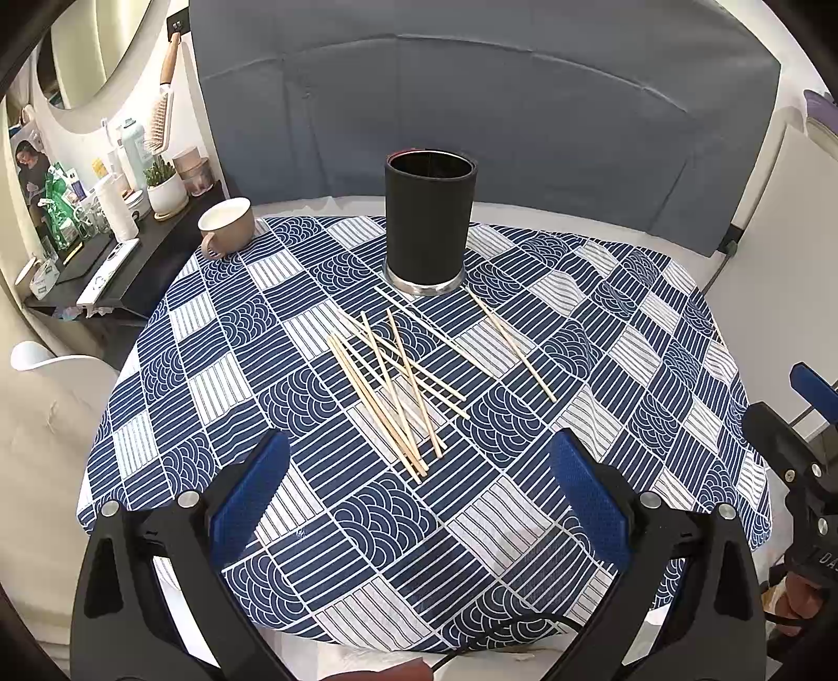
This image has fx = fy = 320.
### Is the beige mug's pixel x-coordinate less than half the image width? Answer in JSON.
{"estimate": "yes"}

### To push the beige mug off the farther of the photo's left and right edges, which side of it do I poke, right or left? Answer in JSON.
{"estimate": "left"}

